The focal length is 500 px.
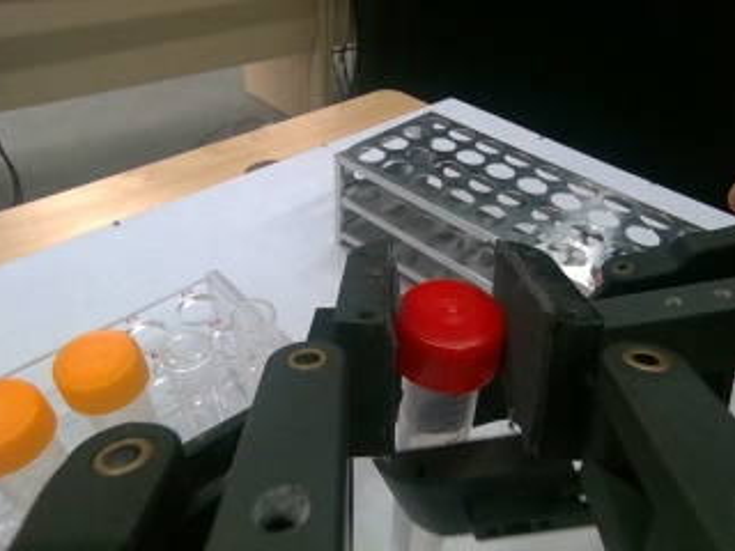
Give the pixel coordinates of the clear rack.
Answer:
(217, 334)

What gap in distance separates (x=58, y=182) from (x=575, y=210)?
1786 millimetres

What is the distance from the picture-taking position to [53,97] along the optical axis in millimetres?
1326

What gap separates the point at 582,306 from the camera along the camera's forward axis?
0.078 m

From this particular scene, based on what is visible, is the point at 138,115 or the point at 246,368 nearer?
the point at 246,368

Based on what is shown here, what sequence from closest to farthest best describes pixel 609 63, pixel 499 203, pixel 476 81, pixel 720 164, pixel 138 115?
pixel 499 203, pixel 720 164, pixel 609 63, pixel 476 81, pixel 138 115

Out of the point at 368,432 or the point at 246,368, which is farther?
the point at 246,368

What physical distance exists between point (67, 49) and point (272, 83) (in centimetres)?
89.2

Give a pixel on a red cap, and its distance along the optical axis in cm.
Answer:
(453, 334), 9.3 cm

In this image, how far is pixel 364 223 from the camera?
0.347 m

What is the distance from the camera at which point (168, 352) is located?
0.199 m

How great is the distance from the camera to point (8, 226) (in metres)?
0.400

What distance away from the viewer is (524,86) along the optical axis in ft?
3.775

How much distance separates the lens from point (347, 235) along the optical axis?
1.170ft

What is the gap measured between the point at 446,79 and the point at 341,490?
4.638 ft

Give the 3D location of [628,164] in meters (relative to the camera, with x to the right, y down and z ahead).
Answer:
(0.551, -0.236, 1.023)

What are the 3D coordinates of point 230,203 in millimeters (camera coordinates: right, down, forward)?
(-108, -58, 402)

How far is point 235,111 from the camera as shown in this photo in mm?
2124

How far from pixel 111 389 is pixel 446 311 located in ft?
0.294
